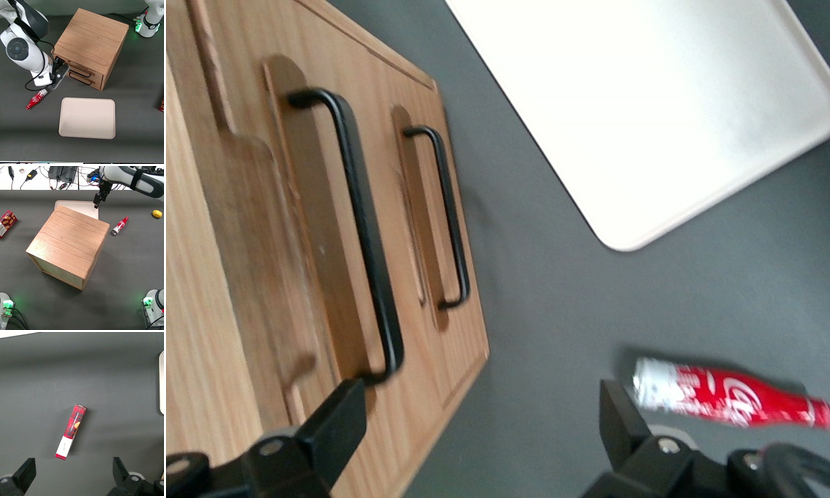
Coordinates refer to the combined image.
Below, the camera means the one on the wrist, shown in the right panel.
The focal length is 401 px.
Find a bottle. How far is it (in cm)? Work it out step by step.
Pixel: (731, 395)
Edge pixels: (727, 423), (737, 372)
Span in the image = √((737 - 727)² + (423 - 372)²) = 52 px
True span ≈ 5.5 cm
Distance from the camera = focal length × true span / span in the image = 401 × 5.5 / 52 = 42.4 cm
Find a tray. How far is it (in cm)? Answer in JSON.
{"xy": [653, 93], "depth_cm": 42.2}
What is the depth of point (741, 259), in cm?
42.4
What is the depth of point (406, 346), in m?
0.286
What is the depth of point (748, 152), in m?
0.409
